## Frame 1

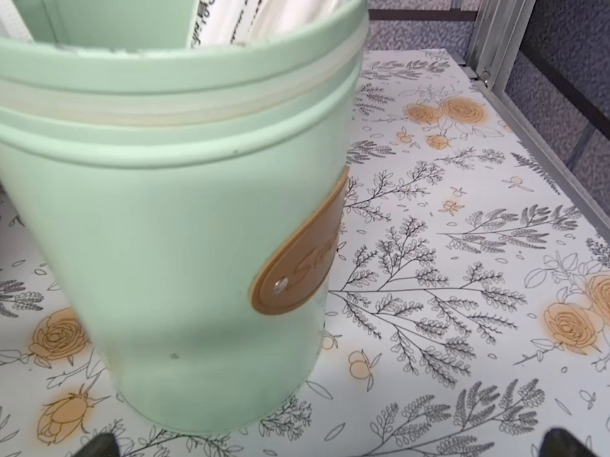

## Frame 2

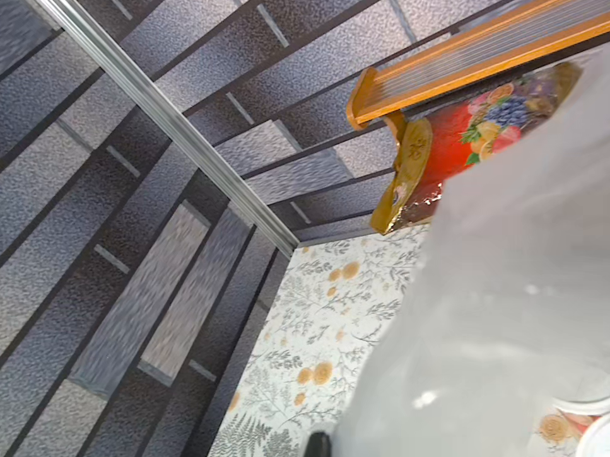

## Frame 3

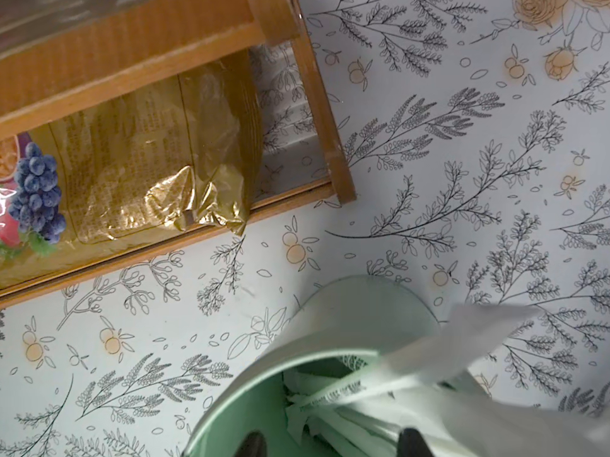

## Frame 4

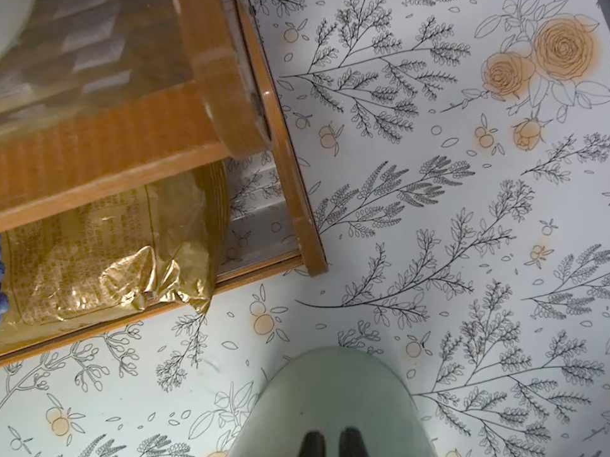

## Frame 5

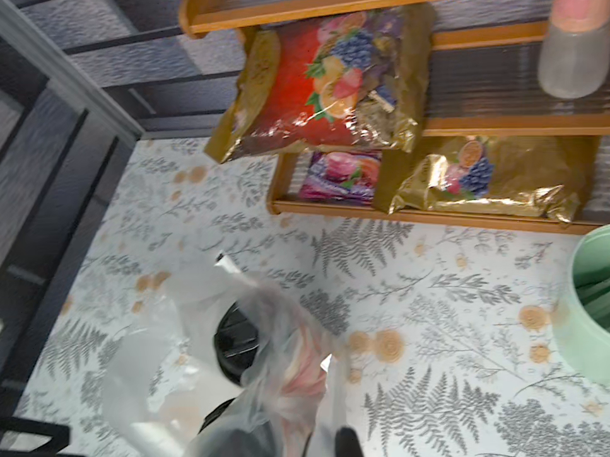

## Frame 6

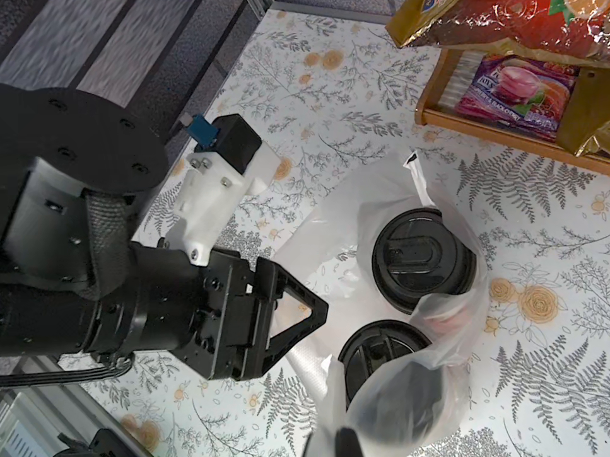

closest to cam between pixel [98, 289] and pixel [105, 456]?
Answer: Pixel [98, 289] sits closer.
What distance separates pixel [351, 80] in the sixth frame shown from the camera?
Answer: The depth is 68.2 centimeters.
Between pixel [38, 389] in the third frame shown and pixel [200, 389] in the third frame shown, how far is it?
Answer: Roughly 11.7 centimeters.
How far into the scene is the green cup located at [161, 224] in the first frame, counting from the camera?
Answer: Roughly 10.1 centimeters from the viewpoint.
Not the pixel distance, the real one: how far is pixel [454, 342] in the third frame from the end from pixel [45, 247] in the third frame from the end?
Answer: Estimated: 23.3 centimeters.
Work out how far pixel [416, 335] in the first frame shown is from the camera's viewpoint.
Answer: About 21.6 centimeters from the camera.
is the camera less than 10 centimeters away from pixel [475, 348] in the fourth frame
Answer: No
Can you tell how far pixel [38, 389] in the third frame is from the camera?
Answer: That's 30.8 centimeters.
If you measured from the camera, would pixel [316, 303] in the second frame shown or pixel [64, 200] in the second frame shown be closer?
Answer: Looks like pixel [64, 200] in the second frame shown.
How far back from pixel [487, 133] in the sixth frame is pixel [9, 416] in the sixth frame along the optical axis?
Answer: Looks like 17.1 centimeters.
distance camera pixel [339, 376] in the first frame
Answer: I'd say 20.1 centimeters.
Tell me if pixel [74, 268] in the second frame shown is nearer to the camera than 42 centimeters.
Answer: No
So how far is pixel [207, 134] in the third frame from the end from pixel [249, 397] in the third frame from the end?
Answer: Somewhere around 19.7 centimeters.
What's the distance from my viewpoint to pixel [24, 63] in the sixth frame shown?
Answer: 59.2 centimeters or so.
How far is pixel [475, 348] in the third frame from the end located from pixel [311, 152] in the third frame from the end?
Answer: Straight line: 15.3 centimeters.
